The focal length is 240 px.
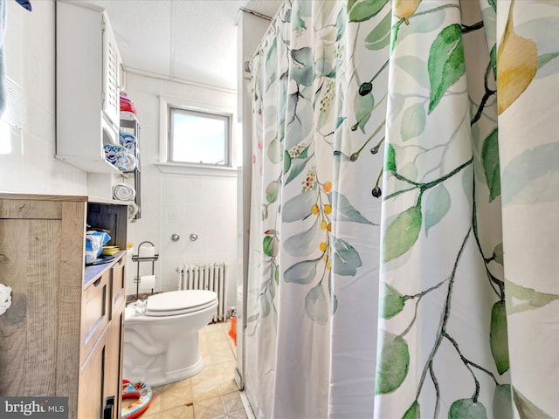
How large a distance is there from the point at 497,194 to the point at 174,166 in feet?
7.32

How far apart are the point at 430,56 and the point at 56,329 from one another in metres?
0.87

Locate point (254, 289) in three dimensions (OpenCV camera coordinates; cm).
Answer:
(-13, 42, 126)

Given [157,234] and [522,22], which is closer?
[522,22]

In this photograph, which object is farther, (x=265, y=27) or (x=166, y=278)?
(x=166, y=278)

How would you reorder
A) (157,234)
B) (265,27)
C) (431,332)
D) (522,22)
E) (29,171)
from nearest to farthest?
1. (522,22)
2. (431,332)
3. (29,171)
4. (265,27)
5. (157,234)

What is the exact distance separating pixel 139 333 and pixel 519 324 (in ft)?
5.78

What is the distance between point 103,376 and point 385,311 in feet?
2.70

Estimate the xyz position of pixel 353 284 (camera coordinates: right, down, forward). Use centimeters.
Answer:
(18, 18, 57)

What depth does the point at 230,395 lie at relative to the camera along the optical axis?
1407mm

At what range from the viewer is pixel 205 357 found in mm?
1761

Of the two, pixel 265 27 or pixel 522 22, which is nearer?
pixel 522 22

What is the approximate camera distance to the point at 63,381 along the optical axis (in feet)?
1.56

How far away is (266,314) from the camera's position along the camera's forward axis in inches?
40.4

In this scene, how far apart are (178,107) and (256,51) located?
4.08 feet

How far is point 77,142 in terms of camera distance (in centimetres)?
104

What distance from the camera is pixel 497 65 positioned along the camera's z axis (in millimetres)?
319

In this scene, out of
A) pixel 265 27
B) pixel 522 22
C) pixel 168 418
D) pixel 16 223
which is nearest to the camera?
pixel 522 22

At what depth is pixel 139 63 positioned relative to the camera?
1.93 meters

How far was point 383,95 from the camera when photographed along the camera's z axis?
0.56 meters

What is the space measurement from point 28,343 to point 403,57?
89 centimetres

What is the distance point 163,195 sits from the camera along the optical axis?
2.14 metres

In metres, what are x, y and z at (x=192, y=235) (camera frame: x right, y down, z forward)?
(-0.81, 0.24, 2.22)
